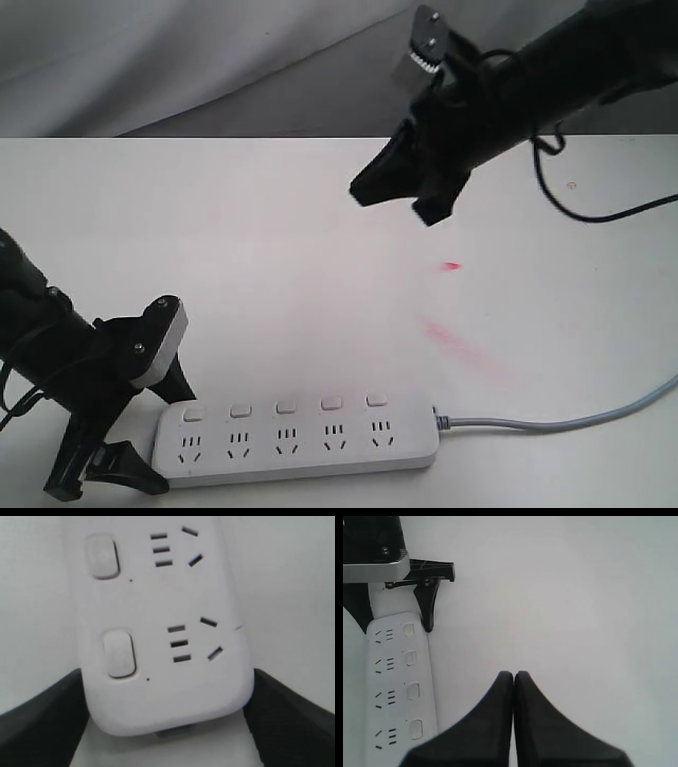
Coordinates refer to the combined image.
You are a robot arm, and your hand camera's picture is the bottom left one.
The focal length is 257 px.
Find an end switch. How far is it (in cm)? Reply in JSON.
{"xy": [119, 653], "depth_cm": 10.2}
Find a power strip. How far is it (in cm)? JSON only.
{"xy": [167, 620], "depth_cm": 10.7}
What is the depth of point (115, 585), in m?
0.11
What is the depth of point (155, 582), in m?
0.11
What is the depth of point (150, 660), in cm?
10.3
